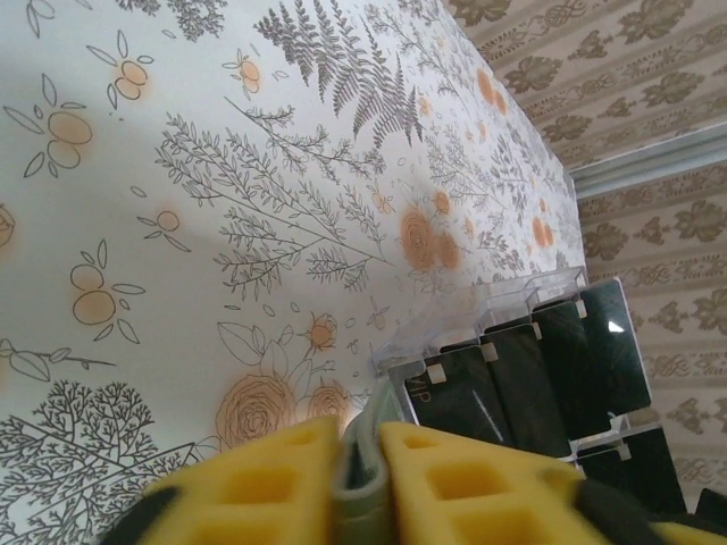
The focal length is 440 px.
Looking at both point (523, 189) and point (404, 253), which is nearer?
point (404, 253)

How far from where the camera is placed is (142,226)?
0.530 ft

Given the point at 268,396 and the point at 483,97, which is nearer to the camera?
the point at 268,396

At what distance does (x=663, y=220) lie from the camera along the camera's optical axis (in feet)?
2.27

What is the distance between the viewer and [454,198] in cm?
37.2

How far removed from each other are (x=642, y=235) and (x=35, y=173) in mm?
790

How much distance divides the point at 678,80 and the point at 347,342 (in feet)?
1.99

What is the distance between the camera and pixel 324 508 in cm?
6.5

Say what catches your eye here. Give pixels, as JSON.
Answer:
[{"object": "clear plastic sheet", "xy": [528, 298]}]

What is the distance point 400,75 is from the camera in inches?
13.30

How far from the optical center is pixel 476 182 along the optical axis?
16.29 inches

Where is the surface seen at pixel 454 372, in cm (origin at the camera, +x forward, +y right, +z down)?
(24.7, 4.9, 5.6)

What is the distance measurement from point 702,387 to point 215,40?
0.72 m

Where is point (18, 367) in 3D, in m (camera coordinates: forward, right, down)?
(0.126, -0.100, 0.027)

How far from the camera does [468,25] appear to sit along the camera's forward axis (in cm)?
49.4

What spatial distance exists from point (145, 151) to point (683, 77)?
0.67 m

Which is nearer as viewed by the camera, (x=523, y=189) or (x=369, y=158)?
(x=369, y=158)

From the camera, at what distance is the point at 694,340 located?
2.046ft
